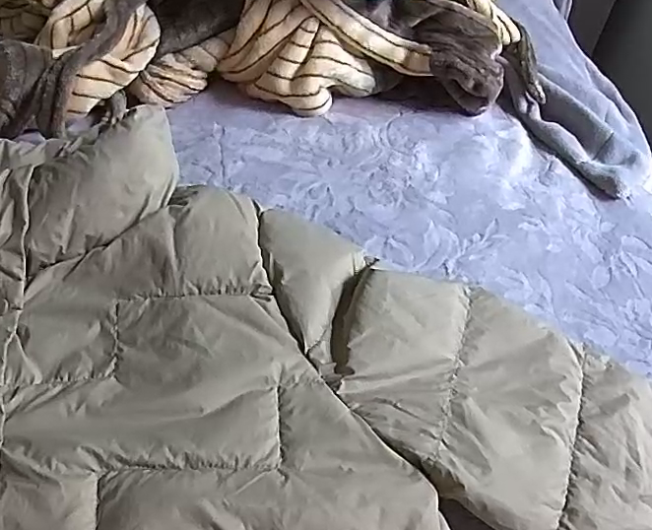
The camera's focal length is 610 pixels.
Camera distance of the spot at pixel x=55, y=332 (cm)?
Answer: about 35.4 cm
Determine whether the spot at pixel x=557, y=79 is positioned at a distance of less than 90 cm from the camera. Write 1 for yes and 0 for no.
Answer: 1
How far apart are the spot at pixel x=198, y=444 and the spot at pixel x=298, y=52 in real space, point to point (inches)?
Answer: about 15.4 in
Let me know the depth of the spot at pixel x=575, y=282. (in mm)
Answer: about 482 mm
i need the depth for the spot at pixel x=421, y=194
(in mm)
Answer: about 511 mm
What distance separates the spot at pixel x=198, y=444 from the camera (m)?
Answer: about 0.303 m
